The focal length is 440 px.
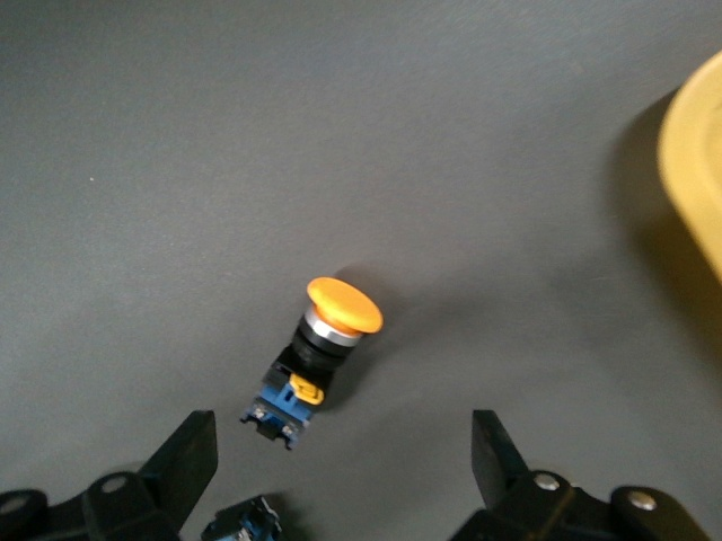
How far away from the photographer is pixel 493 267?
0.214 m

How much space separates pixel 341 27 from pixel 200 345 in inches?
6.99

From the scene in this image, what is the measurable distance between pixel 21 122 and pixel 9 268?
81 millimetres

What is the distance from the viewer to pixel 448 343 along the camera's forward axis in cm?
22.4

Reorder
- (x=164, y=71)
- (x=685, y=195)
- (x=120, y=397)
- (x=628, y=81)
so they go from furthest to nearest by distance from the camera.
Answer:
1. (x=120, y=397)
2. (x=164, y=71)
3. (x=628, y=81)
4. (x=685, y=195)

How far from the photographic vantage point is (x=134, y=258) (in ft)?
0.766

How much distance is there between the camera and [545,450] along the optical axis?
0.231m

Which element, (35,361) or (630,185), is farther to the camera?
(35,361)

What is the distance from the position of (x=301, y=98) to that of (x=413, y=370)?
147mm

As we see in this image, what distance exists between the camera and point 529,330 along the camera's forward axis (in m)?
0.218

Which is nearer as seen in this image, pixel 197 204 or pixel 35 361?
pixel 197 204

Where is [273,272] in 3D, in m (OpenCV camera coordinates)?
(-0.047, 0.000, 0.227)

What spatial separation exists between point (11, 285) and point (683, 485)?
381 millimetres

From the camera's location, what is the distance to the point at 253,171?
0.714 ft

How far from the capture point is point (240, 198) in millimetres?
221

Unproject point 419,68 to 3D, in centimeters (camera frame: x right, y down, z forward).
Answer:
(2.5, -9.4, 20.0)

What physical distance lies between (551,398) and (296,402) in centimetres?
13.0

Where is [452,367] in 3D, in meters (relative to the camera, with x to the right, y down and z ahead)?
(0.046, 0.050, 0.227)

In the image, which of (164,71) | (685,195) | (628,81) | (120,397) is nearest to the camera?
(685,195)

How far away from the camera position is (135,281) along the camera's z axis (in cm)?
23.6

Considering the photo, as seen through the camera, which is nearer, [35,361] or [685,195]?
[685,195]

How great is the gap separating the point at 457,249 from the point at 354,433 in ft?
0.379

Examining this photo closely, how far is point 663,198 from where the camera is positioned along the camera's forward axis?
19.7cm
